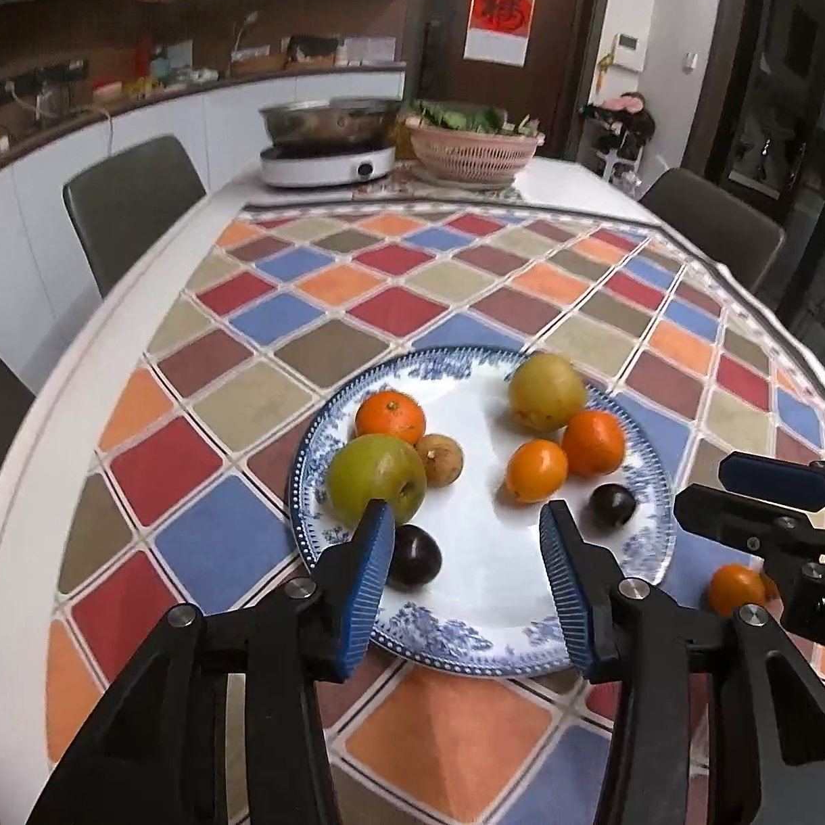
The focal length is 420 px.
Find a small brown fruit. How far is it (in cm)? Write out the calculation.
Pixel: (442, 459)
Edges: (434, 433), (450, 484)
Size in pixels = √((450 − 434)² + (484 − 433)²) = 53 px
Physical size ≈ 2.8 cm
Depth = focal length × physical size / size in pixels = 420 × 2.8 / 53 = 22.2 cm
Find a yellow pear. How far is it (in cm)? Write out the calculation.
Pixel: (546, 391)
Edges: (515, 420), (573, 366)
Size in pixels = √((573 − 515)² + (420 − 366)²) = 79 px
Physical size ≈ 4.7 cm
Depth = focal length × physical size / size in pixels = 420 × 4.7 / 79 = 25.0 cm
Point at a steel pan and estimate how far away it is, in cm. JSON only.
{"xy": [328, 140], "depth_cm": 53.7}
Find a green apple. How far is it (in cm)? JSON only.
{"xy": [372, 477], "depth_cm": 17.7}
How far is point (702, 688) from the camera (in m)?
0.151
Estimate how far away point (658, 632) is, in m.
0.063
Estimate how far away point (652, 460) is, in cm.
24.1
